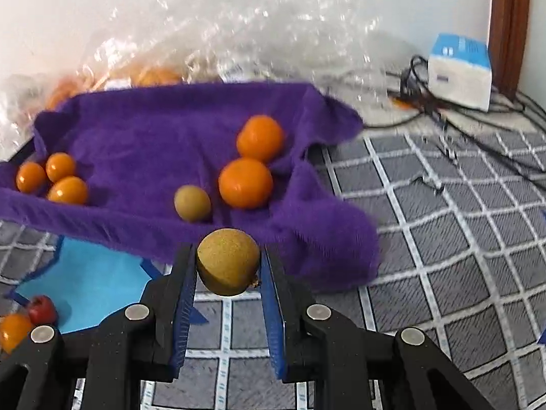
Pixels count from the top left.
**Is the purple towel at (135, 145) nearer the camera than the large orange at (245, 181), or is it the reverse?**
It looks like the large orange is nearer.

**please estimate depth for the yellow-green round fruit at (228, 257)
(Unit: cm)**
I'd say 11.0 cm.

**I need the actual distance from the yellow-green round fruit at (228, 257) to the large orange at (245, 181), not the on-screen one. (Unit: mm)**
Roughly 118 mm in a straight line.

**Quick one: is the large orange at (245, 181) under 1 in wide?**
No

